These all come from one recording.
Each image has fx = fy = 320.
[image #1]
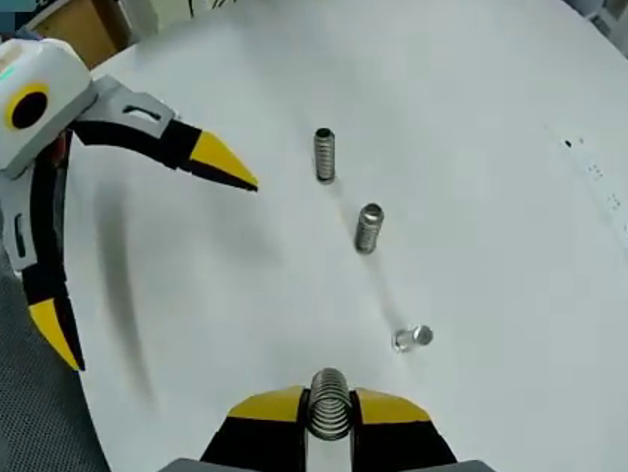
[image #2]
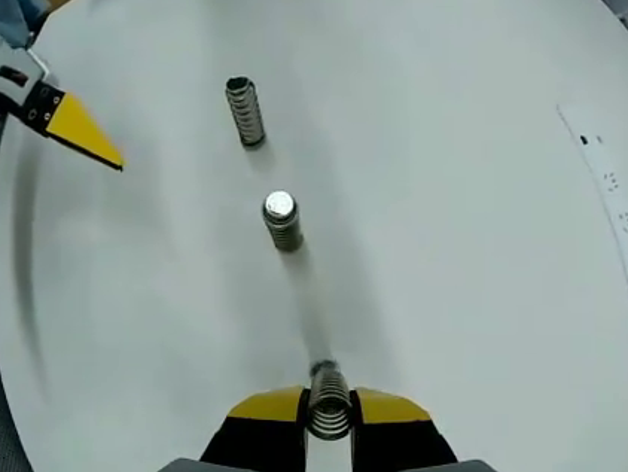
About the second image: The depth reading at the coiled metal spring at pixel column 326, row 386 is 11.7 cm.
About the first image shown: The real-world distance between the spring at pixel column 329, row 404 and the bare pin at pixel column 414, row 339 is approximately 7.6 cm.
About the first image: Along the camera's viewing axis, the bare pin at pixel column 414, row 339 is 16.3 cm out.
